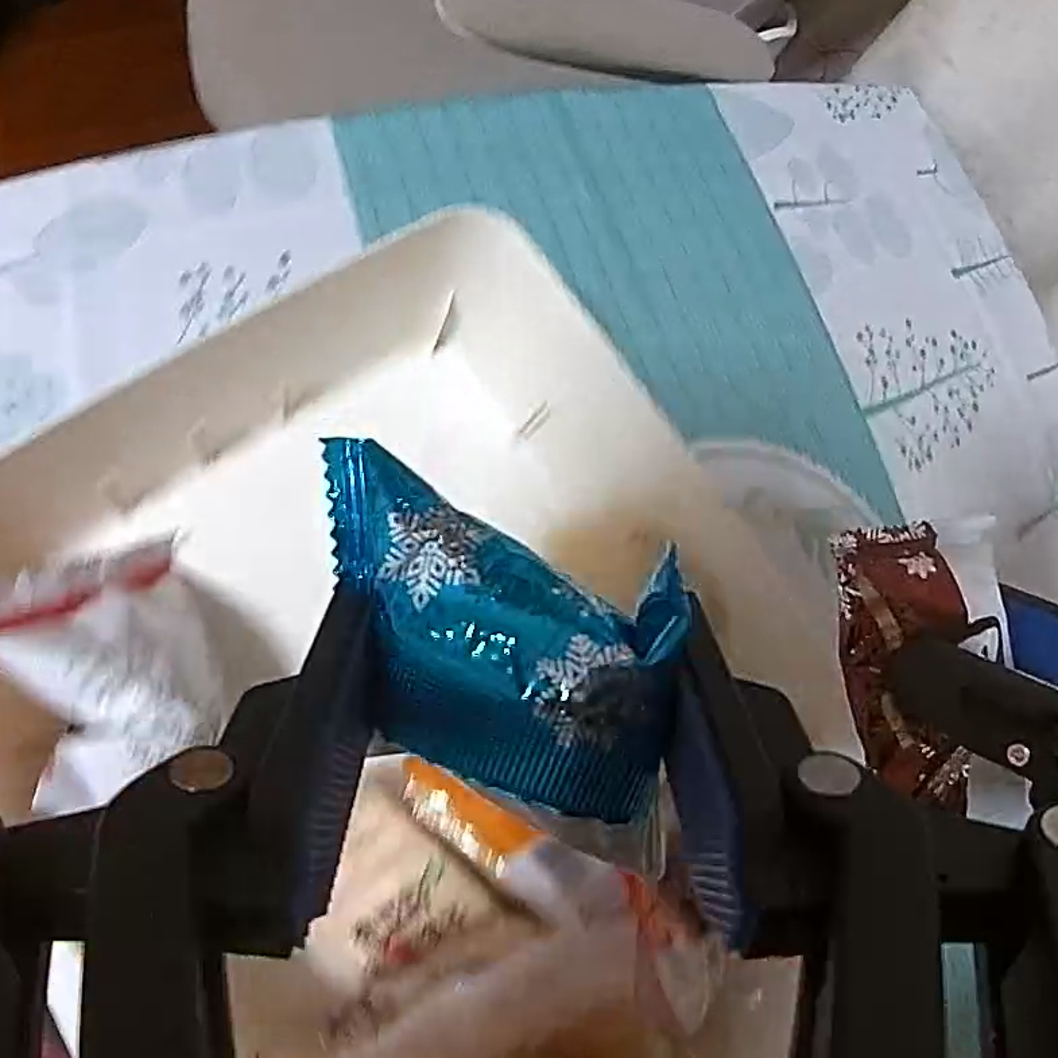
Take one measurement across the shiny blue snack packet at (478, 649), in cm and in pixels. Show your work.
Real size ≈ 3.3 cm
Opposite edges: (437, 763), (517, 542)
Apparent size = √((517 − 437)² + (763 − 542)²) = 235 px
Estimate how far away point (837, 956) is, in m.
0.050
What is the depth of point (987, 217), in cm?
50.7
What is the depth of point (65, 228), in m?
0.327
